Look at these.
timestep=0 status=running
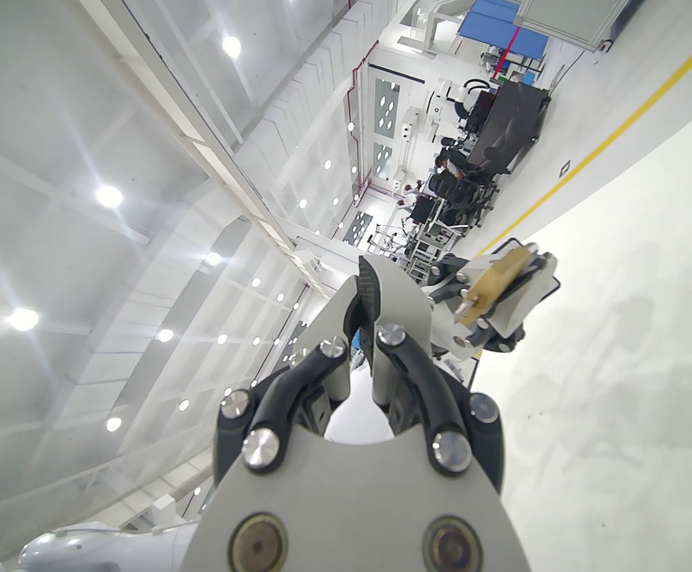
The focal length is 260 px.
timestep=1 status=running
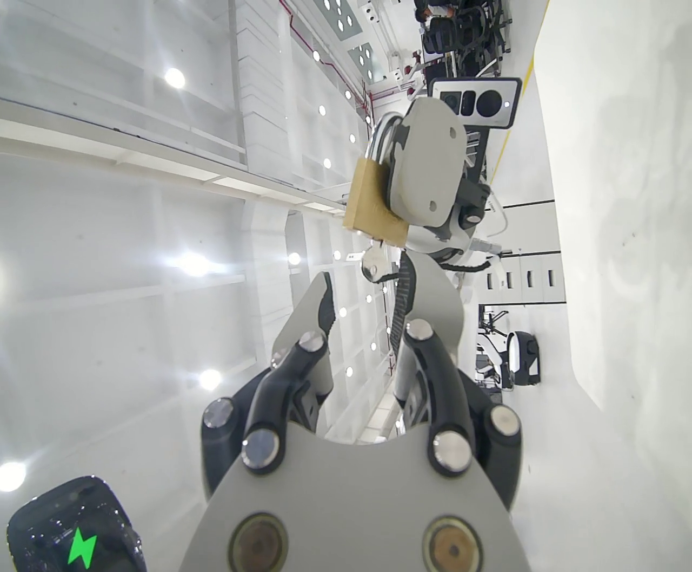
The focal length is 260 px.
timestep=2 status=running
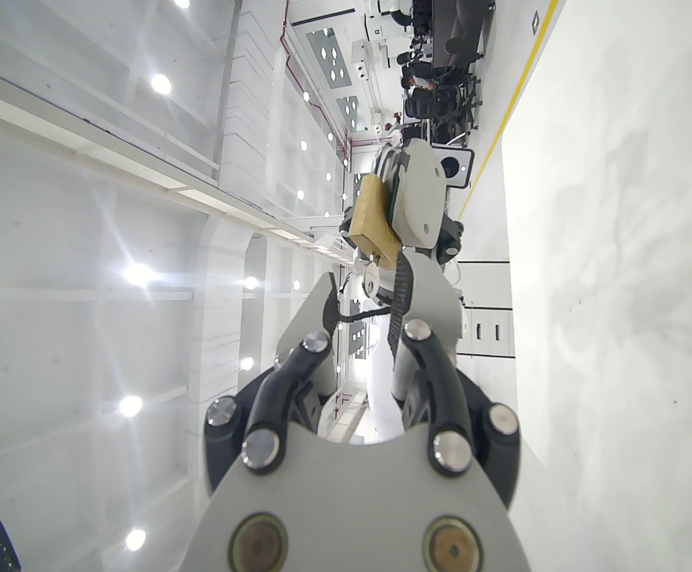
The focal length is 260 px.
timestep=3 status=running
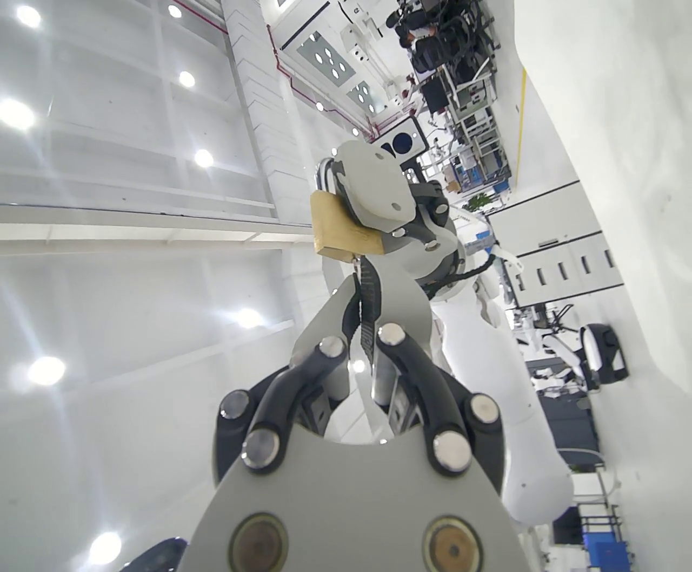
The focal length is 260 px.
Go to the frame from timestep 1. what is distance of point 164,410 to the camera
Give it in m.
2.98 metres

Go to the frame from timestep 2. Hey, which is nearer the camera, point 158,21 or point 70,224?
point 70,224

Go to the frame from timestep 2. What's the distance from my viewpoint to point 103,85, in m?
2.75 metres

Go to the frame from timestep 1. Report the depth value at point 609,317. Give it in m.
0.32 metres

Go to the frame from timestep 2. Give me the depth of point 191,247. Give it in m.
3.92 metres

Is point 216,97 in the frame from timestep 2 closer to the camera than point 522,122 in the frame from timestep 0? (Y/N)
N

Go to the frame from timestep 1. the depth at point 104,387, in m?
2.46 metres

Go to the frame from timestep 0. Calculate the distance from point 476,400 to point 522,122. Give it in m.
4.38 metres

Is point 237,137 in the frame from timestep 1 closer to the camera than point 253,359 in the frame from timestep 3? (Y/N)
N

